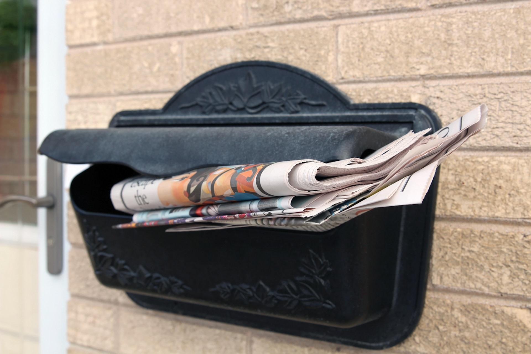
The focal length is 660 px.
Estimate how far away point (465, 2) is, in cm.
63.2
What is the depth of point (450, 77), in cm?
64.1
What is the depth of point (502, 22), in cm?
61.8
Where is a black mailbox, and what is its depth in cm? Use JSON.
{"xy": [256, 259], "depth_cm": 62.2}
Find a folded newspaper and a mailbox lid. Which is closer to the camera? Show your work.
Folded newspaper: pixel (293, 187), depth ≈ 52.0 cm
Mailbox lid: pixel (212, 146), depth ≈ 60.4 cm
Depths: 52.0 < 60.4
Closer to the camera: folded newspaper
